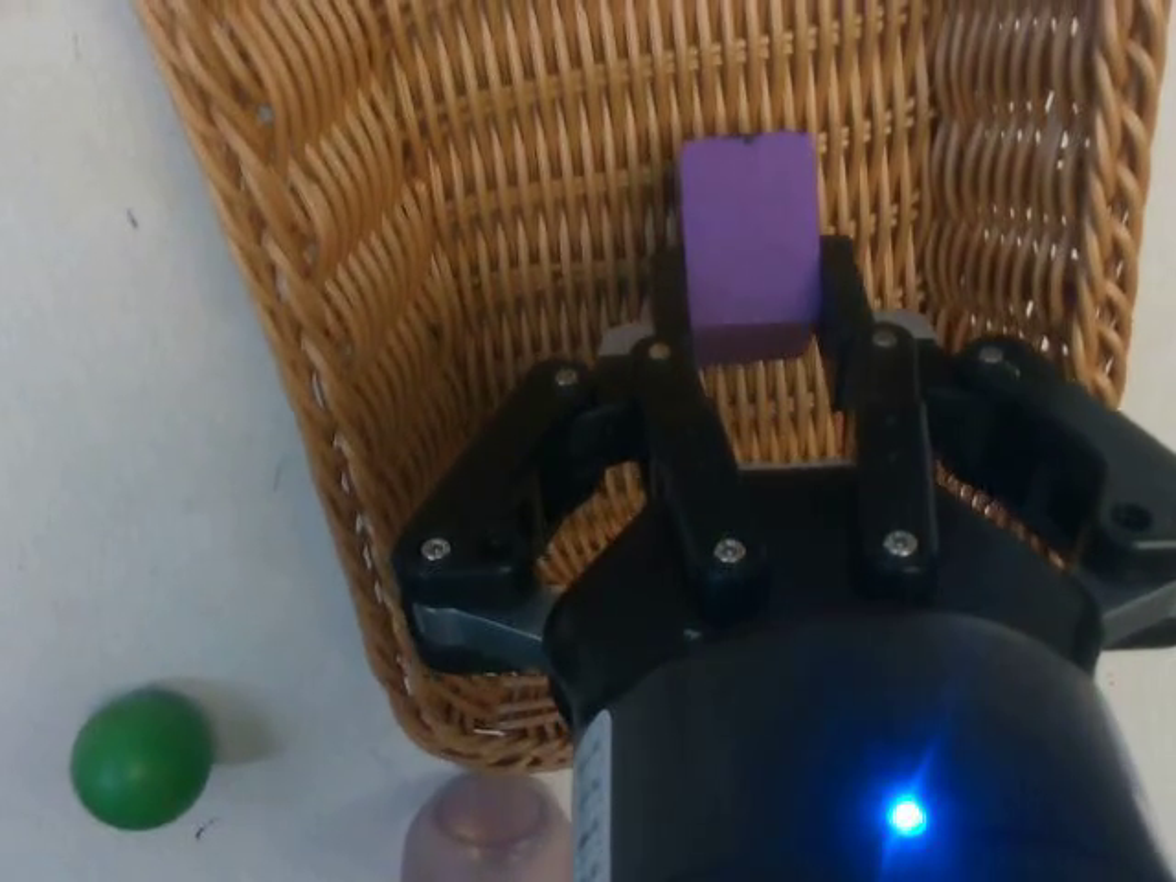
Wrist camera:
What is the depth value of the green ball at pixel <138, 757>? 36.1 centimetres.
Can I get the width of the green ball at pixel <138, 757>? 4.3 centimetres.
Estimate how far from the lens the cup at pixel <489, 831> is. 41.9 centimetres.
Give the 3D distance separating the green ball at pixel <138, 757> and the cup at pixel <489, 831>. 12.9 centimetres.
